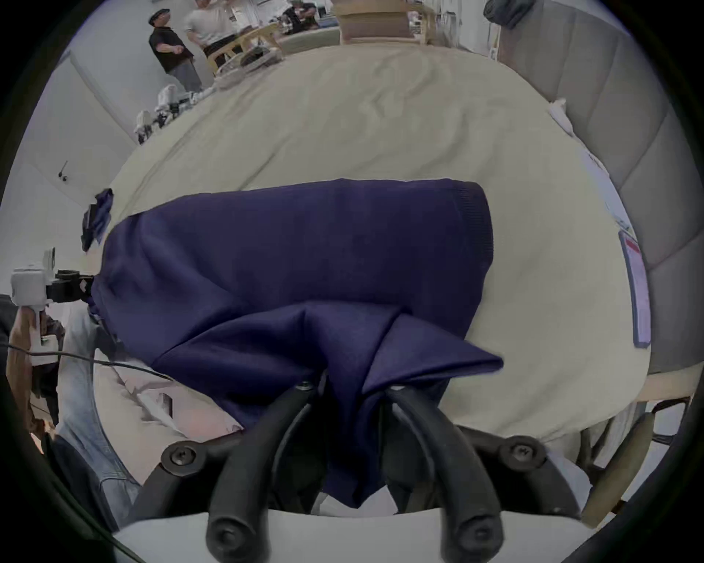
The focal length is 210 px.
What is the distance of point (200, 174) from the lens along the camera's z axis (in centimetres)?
23.1

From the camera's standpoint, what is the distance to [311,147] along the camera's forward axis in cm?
20.4

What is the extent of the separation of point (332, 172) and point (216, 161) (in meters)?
0.202

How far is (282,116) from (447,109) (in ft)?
0.811

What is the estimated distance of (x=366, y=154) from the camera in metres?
0.189

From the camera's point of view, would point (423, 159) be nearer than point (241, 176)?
Yes

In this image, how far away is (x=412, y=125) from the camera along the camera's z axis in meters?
0.198

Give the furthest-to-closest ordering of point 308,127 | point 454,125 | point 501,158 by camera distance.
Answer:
1. point 308,127
2. point 454,125
3. point 501,158

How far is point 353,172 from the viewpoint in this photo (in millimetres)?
182

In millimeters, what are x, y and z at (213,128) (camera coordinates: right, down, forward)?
(-283, -314, 285)

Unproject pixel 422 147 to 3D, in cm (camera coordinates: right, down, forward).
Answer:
(7.5, -14.4, 18.4)

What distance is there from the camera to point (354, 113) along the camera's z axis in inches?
8.66

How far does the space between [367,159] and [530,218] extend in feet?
0.560

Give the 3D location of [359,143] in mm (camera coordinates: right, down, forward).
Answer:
(8, -151, 196)

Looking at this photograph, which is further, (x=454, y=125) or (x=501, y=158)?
(x=454, y=125)

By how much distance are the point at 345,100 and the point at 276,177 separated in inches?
7.14

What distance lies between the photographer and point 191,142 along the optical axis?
28.9cm

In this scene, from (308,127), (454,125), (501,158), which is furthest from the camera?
(308,127)

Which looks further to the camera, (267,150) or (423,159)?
(267,150)

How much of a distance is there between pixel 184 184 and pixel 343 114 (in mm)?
259

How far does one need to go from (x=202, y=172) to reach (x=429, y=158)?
12.23 inches

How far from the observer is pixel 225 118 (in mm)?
292

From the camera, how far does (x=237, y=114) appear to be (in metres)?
0.284
